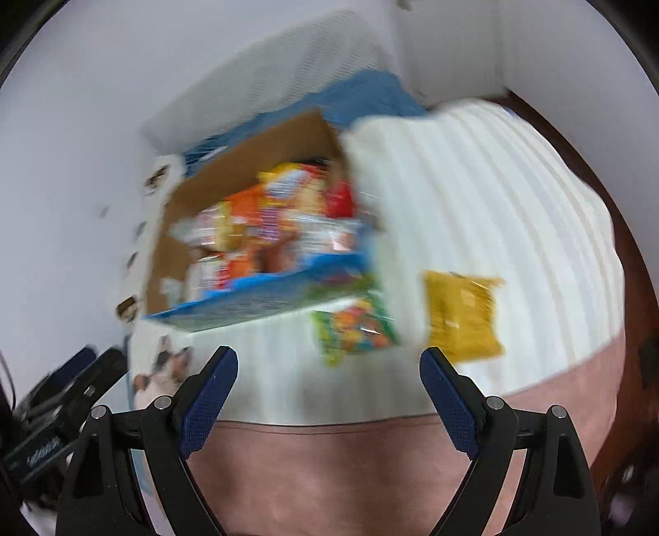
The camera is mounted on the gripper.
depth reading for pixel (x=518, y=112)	1.06 metres
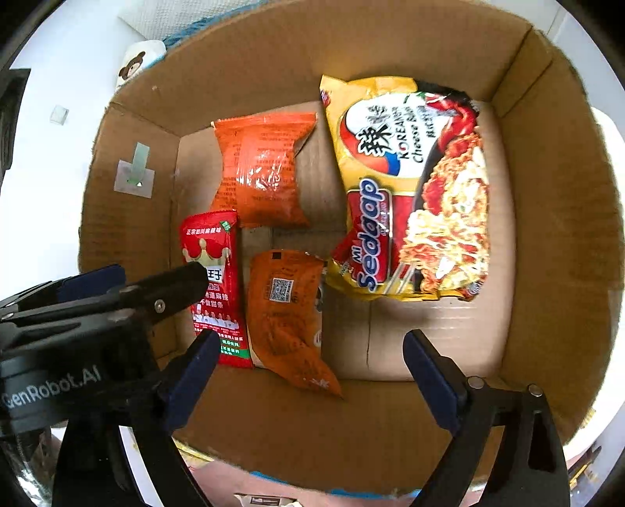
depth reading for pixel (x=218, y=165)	0.18 metres
